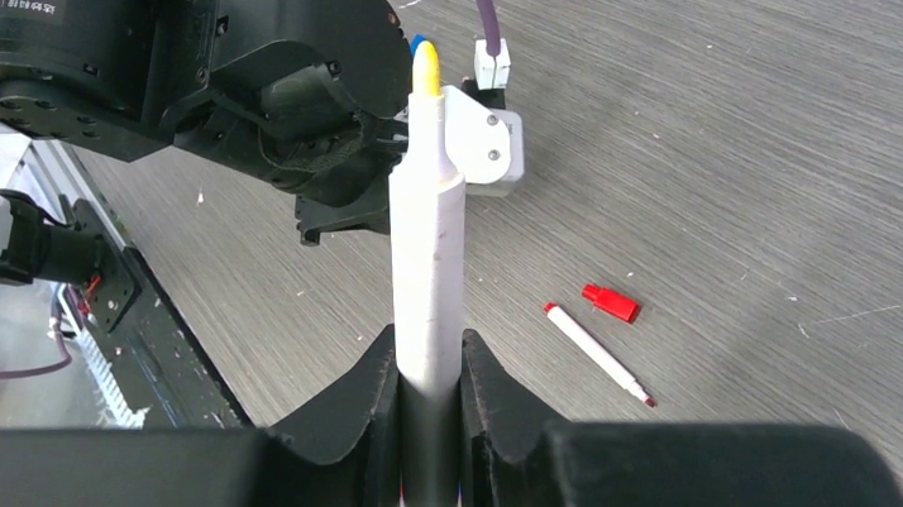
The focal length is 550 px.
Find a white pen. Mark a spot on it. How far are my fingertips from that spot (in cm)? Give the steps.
Where the fingertips would meet: pixel (428, 340), depth ≈ 14.9 cm
White pen: pixel (578, 335), depth ≈ 34.2 cm
Forward = object depth − fingertip depth = 34.2 − 14.9 = 19.3 cm
Right of the fingertips ≈ 9.0 cm
Down from the fingertips ≈ 2.1 cm
Straight-line distance = √(forward² + right² + down²) = √(19.3² + 9.0² + 2.1²) = 21.4 cm
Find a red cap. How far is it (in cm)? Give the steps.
Position in the image: (619, 305)
Edges: (583, 288), (636, 315)
Size in the image = √((636 − 583)² + (315 − 288)²) = 59 px
Real size ≈ 3.6 cm
Distance from the camera = focal length × real size / size in the image = 550 × 3.6 / 59 = 33.6 cm
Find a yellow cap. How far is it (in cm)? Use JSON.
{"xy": [425, 58], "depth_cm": 9.0}
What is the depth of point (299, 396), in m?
0.46
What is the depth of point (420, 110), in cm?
8.6
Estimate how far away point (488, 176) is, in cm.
28.3
